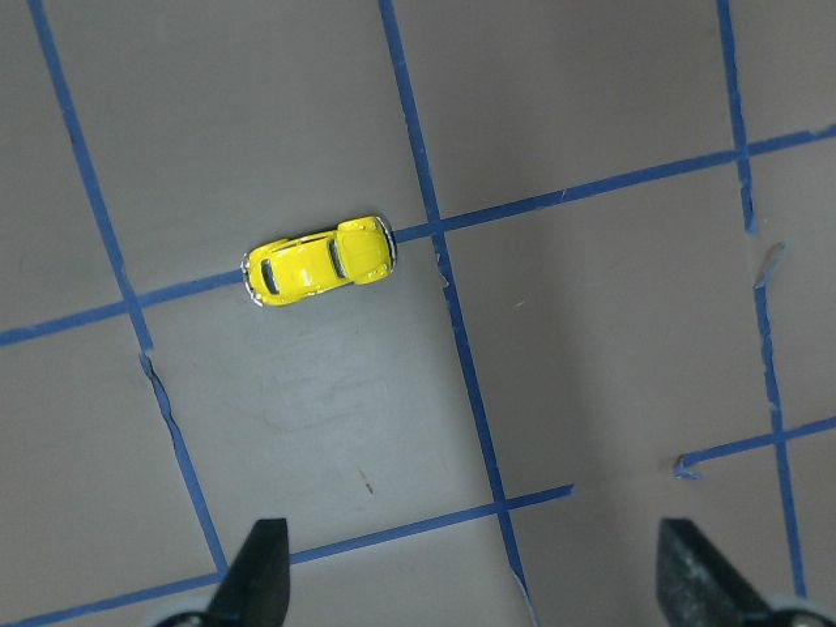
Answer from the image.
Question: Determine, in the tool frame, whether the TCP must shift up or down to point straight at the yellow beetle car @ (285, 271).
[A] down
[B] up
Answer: B

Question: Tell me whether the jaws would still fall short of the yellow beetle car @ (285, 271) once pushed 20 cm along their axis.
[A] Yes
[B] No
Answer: A

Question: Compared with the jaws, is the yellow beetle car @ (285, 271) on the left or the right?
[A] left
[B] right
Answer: A

